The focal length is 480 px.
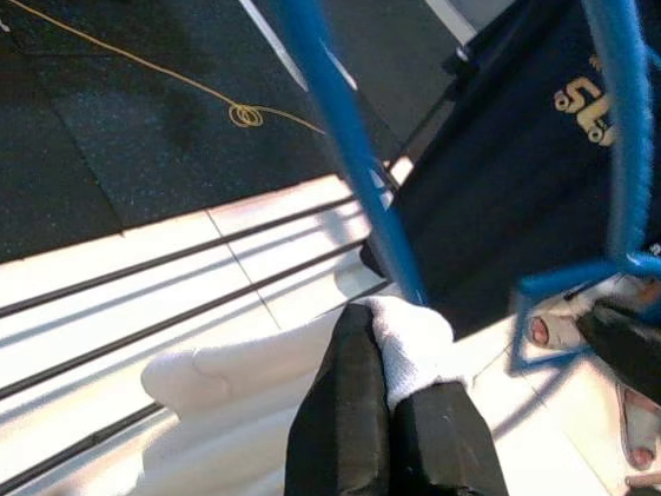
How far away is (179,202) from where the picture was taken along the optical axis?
991 mm

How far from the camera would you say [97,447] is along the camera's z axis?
706 millimetres

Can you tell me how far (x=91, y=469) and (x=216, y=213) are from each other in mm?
531

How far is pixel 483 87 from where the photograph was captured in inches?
30.93

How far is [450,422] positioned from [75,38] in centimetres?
125.7

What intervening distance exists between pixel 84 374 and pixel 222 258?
1.095ft

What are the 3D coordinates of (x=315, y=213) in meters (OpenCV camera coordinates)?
(-0.034, -0.083, 1.188)

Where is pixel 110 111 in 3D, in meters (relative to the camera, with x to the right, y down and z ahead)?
(-0.459, -0.286, 1.020)

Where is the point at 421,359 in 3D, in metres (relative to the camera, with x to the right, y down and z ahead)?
(0.014, 0.018, 0.074)

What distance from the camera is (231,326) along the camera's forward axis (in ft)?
3.027

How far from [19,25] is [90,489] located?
0.926 m

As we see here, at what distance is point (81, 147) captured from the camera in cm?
94.4

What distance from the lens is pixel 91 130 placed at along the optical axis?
97.4 centimetres

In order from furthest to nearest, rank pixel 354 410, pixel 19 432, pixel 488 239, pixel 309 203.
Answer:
pixel 309 203
pixel 488 239
pixel 19 432
pixel 354 410

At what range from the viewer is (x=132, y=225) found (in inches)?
36.10

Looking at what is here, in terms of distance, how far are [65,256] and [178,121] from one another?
1.365 feet

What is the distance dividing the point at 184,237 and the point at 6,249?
29.6cm

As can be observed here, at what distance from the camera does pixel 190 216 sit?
3.268 feet

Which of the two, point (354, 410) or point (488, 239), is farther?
point (488, 239)

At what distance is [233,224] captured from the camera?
1.043m

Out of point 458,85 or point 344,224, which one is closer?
point 458,85

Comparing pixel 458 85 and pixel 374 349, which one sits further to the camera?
pixel 458 85

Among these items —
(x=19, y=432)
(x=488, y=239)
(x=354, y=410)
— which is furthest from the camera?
(x=488, y=239)
